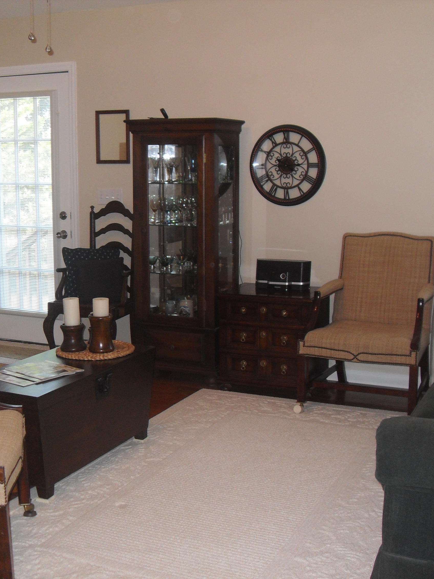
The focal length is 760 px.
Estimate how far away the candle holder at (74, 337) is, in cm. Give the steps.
Endpoints: (72, 325), (72, 352)
Actual size: about 13.2 cm
Apparent size = 352 - 325 = 27 px
Distance = focal length * actual size / apparent size = 760 * 13.2 / 27 = 371.6 cm
